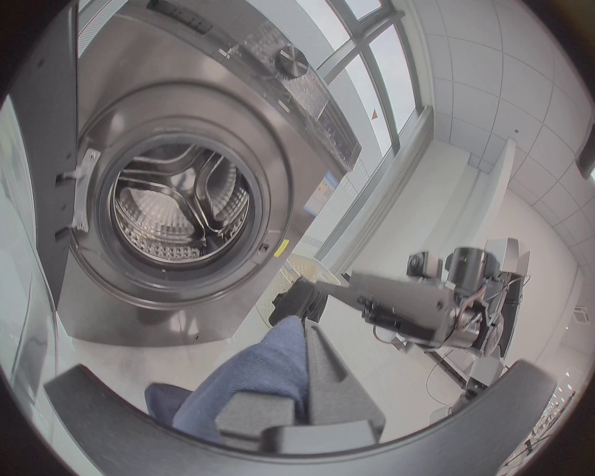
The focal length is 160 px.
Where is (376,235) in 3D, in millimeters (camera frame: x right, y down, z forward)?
(1234, -27, 2357)

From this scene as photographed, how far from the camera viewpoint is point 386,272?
7.208ft

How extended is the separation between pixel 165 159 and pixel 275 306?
0.691 metres

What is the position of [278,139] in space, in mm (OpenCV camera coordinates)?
(-35, -177, 262)

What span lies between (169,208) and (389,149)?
2.431 meters

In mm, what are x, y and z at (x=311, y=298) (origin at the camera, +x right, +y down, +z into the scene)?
(64, 272, 687)

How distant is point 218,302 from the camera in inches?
15.71

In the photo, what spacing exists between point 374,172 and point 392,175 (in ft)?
0.827

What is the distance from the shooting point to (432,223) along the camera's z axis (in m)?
1.937

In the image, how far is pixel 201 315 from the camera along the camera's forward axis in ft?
1.275

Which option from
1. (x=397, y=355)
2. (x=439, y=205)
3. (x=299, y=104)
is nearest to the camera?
(x=299, y=104)

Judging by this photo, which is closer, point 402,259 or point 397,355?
point 397,355

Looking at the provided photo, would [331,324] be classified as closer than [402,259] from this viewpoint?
Yes

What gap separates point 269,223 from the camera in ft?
1.226

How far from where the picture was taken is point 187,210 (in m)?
0.488

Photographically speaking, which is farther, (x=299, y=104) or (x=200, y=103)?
(x=299, y=104)

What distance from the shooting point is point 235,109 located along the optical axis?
0.197 meters

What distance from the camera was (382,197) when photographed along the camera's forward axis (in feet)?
5.943

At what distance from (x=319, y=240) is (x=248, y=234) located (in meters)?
1.778

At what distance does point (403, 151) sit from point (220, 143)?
2.342 metres

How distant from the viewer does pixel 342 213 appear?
205.1cm

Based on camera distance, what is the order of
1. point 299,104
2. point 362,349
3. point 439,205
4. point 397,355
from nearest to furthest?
point 299,104 → point 362,349 → point 397,355 → point 439,205

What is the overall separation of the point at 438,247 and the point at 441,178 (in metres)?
1.090
